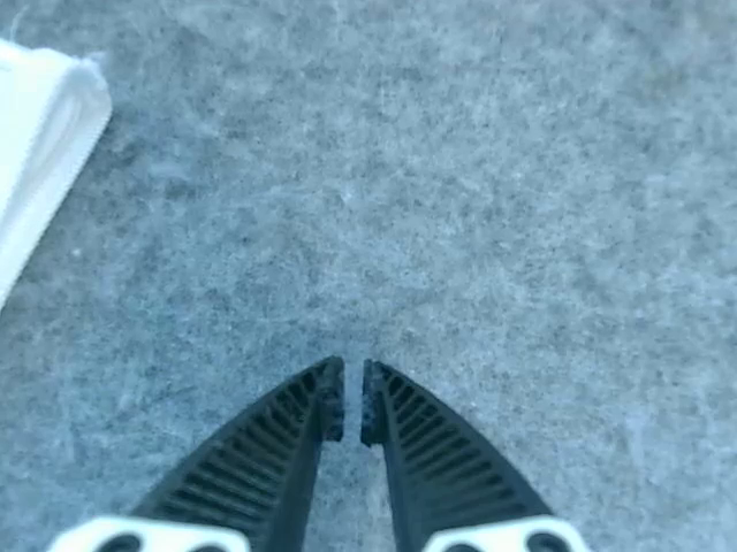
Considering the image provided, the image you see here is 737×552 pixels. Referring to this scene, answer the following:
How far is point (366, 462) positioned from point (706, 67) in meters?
0.140

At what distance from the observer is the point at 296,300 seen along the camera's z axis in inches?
5.59

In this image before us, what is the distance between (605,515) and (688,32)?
0.130 m

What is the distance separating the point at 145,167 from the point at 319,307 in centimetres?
6.7

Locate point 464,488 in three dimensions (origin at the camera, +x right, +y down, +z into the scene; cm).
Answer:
(1.4, 3.6, 8.9)

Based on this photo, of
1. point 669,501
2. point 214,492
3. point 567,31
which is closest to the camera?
point 214,492

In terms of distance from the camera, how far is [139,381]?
14.3 centimetres

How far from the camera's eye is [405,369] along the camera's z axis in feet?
0.447

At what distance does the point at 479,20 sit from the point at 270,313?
10.3 cm

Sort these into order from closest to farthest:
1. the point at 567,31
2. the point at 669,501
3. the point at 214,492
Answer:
1. the point at 214,492
2. the point at 669,501
3. the point at 567,31

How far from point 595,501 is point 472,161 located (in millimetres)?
92

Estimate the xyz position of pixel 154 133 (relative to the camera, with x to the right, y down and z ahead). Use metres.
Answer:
(-0.067, -0.042, 0.155)

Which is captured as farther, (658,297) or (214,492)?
(658,297)

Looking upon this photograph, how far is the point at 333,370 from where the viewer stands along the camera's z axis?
0.119m

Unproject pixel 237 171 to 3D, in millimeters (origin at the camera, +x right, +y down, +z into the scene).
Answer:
(-42, -30, 150)

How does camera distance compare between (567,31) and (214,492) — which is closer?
(214,492)

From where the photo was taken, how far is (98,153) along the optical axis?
15.6 centimetres

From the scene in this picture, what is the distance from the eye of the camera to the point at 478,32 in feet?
0.489

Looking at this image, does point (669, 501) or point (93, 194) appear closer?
point (669, 501)

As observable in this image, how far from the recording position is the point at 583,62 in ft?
0.474

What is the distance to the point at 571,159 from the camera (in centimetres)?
14.1

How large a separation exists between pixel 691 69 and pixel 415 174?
3.15 inches

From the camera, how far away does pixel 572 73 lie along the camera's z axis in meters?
0.144
